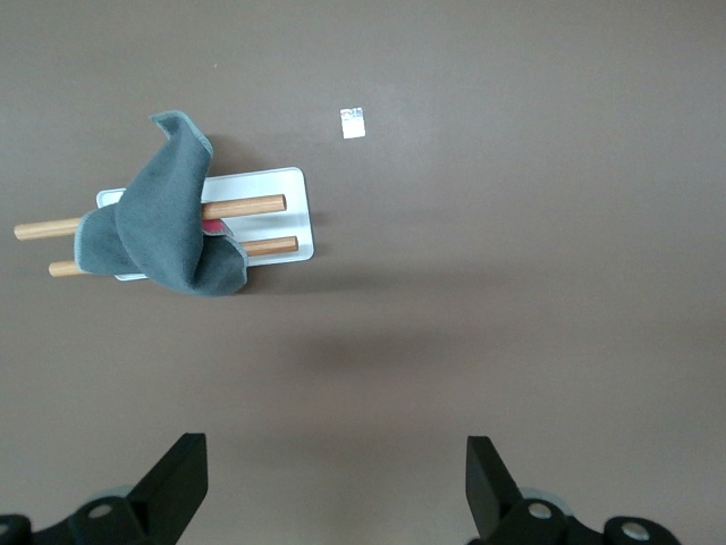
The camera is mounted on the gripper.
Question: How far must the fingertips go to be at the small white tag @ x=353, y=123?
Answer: Right now, the small white tag @ x=353, y=123 is 400 millimetres from the gripper tips.

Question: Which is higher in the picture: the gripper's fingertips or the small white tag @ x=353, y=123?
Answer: The small white tag @ x=353, y=123 is higher in the picture.

